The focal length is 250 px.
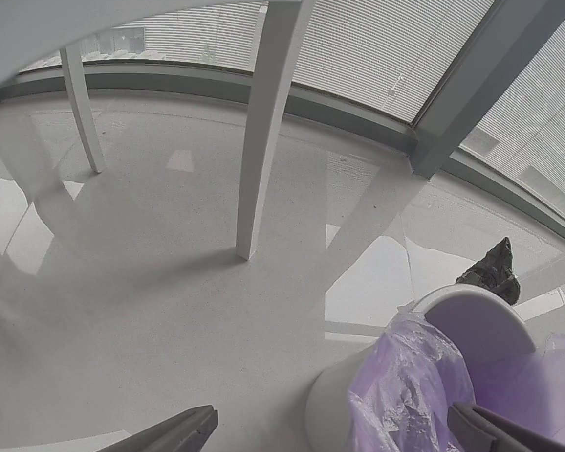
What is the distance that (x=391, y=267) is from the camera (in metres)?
0.475

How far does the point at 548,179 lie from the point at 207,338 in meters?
1.300

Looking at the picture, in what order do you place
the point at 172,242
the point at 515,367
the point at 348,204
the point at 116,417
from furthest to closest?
the point at 348,204 → the point at 172,242 → the point at 116,417 → the point at 515,367

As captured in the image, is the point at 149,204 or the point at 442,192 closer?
the point at 149,204

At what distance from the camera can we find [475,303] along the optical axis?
0.188 m

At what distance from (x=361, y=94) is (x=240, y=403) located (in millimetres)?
808

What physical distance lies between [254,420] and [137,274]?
11.18 inches

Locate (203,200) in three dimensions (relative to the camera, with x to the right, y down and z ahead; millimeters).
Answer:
(-149, -50, 484)

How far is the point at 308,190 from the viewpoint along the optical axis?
55.3 centimetres

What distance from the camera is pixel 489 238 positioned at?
0.621 m

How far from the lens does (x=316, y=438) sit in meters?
0.235

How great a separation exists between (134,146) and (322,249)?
47.3cm

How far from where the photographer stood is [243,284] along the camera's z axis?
0.398 meters

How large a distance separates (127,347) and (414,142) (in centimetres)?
83.8

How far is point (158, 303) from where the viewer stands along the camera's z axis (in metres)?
0.357

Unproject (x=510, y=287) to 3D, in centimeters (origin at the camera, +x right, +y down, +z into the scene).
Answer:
(37.5, 8.4, 30.4)

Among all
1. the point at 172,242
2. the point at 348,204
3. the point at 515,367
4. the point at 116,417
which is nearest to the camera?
the point at 515,367

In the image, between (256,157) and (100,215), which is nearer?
(256,157)

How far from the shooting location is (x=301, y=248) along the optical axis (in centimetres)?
46.0

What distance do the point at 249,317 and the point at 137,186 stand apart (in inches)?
13.35

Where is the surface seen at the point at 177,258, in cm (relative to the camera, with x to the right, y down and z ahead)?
(-17.4, 4.7, 40.6)

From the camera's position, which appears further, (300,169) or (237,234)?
(300,169)

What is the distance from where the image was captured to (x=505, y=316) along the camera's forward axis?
0.174 metres
